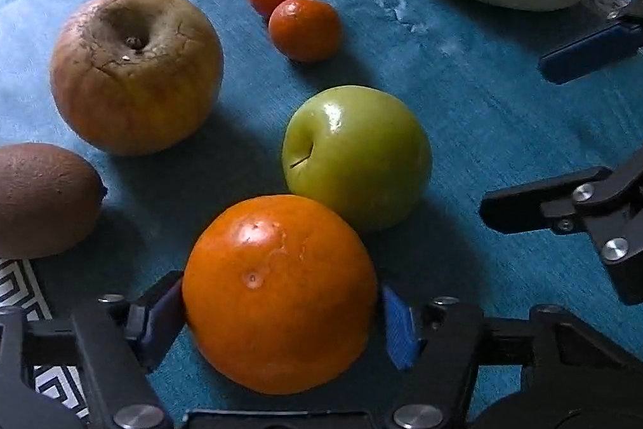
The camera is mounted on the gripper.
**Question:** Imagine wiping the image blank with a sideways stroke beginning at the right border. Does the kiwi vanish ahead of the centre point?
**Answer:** no

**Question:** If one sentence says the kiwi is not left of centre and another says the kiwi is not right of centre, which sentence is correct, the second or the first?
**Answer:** the second

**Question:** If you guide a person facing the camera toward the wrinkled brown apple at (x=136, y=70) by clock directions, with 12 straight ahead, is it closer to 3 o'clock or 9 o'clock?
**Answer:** 3 o'clock

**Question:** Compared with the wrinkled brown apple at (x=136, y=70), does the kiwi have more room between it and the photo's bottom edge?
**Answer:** no

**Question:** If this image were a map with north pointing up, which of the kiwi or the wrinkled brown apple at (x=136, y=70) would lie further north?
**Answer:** the wrinkled brown apple

